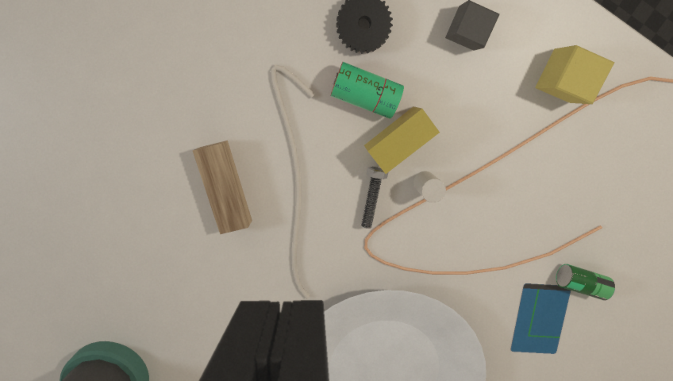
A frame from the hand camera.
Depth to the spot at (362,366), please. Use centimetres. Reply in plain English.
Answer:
The distance from the camera to the spot at (362,366) is 47.2 cm.
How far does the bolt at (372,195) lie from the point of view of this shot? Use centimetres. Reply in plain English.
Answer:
The camera sees the bolt at (372,195) at a depth of 41.2 cm.
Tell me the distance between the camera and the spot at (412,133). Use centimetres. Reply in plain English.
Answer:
The spot at (412,133) sits 37.3 cm from the camera.
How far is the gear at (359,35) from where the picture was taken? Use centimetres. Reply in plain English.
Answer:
The gear at (359,35) lies at roughly 37.4 cm from the camera.
